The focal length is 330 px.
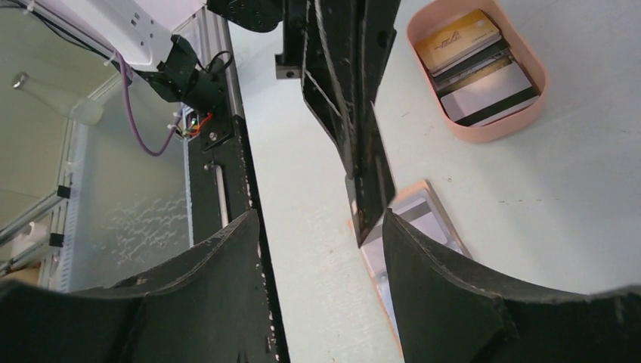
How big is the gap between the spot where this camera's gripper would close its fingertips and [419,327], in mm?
69

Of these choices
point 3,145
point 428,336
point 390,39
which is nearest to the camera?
point 428,336

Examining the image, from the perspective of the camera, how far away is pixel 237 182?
20.24 inches

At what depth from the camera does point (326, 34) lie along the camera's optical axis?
0.176 m

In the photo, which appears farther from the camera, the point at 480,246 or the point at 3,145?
the point at 3,145

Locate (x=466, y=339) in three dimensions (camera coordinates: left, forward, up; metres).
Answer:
(-0.028, 0.064, -0.031)

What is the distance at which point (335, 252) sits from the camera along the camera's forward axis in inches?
15.60

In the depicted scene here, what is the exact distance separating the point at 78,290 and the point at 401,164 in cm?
65.1

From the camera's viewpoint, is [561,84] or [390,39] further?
[561,84]

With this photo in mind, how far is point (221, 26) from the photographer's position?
69.3cm

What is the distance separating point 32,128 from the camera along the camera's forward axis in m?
0.934

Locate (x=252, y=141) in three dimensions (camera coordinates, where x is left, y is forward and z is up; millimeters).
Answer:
(115, 532, 65)

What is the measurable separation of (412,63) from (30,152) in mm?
1089

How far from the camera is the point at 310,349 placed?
37.2 centimetres

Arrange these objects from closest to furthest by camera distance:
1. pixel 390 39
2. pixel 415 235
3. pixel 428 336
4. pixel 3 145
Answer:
pixel 428 336
pixel 415 235
pixel 390 39
pixel 3 145

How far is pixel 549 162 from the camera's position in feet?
1.048

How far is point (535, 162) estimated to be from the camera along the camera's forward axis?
0.325m

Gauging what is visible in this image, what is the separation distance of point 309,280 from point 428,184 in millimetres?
183

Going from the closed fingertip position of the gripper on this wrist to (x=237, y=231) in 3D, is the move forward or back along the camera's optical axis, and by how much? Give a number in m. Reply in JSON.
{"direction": "back", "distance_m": 0.036}

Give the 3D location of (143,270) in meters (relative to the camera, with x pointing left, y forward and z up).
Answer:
(0.305, 0.548, -0.150)

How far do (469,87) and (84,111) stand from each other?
0.883 metres

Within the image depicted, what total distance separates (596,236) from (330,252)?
0.261 metres

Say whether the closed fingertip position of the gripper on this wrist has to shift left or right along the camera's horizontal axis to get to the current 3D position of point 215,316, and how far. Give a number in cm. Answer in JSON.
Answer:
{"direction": "left", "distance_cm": 2.8}

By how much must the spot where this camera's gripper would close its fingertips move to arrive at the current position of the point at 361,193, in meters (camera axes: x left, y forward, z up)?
(-0.025, 0.052, 0.009)

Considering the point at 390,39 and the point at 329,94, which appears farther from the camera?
the point at 329,94

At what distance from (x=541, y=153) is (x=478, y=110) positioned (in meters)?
0.076

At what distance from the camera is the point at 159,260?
21.09 inches
